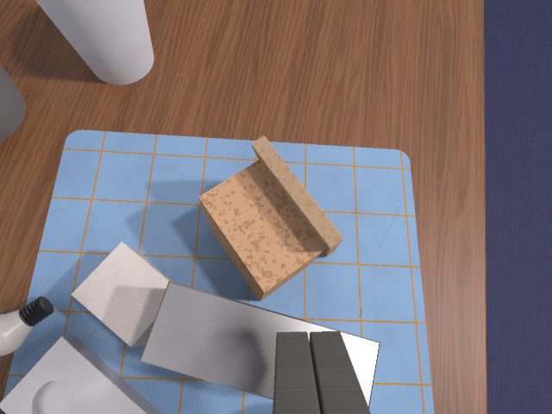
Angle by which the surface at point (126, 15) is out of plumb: 6°
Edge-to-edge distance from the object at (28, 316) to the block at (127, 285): 2.3 cm
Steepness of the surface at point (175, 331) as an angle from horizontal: 0°
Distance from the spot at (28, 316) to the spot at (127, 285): 6.9 cm
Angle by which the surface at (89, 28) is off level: 84°
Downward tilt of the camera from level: 71°
